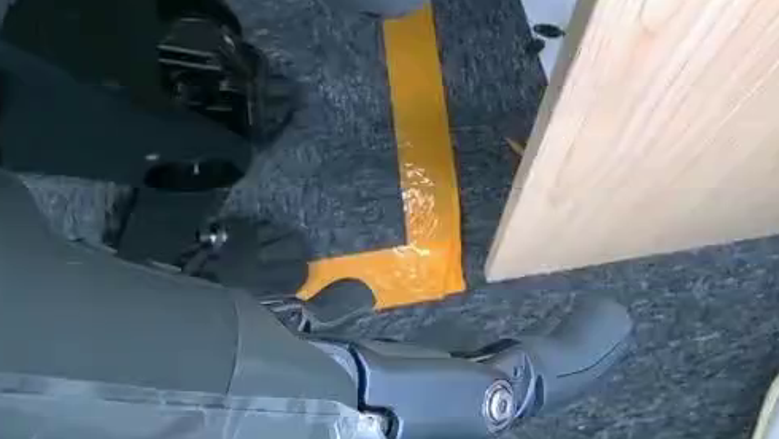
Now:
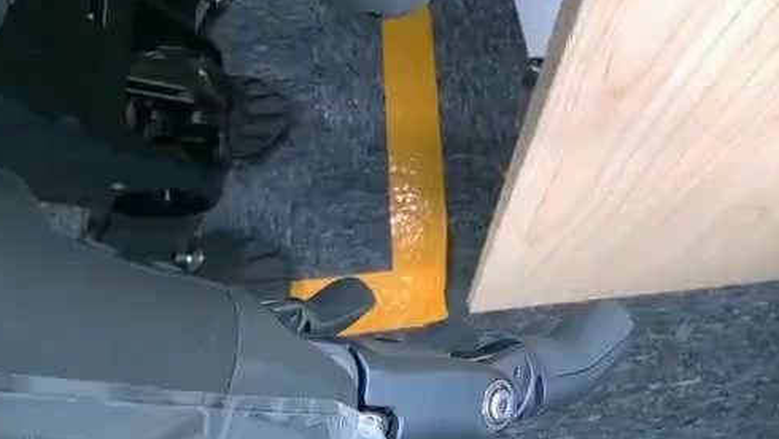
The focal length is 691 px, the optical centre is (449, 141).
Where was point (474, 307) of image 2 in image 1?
[492, 276]
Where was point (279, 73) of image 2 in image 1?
[281, 56]
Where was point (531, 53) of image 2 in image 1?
[533, 21]
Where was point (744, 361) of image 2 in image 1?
[760, 314]
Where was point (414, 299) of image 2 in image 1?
[431, 272]
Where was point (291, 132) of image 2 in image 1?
[297, 115]
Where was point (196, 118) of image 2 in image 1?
[224, 86]
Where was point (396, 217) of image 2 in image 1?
[408, 191]
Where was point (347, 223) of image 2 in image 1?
[359, 201]
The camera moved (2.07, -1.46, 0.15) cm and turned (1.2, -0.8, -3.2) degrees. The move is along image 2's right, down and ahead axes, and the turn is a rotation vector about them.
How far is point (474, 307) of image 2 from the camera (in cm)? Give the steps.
Same point in image 1: (492, 276)
Lens distortion: small
With the camera's turn undone = (492, 276) rotated by (-1.2, 0.8, 3.2) degrees = (494, 294)
Shift in x = 494 − 474 = 20 px
Pixels from centre = 494 − 449 = 45 px
Depth = (focal length × move right − pixels from centre × move ahead) / shift = (691 × 2.07 − 45 × 0.15) / 20 = (1430.37 − 6.75) / 20 = 1423.62 / 20 = 71.2 cm
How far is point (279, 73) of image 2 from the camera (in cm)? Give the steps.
Same point in image 1: (281, 56)
Lens distortion: small
With the camera's turn undone = (281, 56) rotated by (-1.2, 0.8, 3.2) degrees = (296, 62)
Shift in x = 296 − 279 = 17 px
Pixels from centre = 296 − 449 = -153 px
Depth = (focal length × move right − pixels from centre × move ahead) / shift = (691 × 2.07 − (-153) × 0.15) / 17 = (1430.37 − (-22.95)) / 17 = 1453.32 / 17 = 85.5 cm
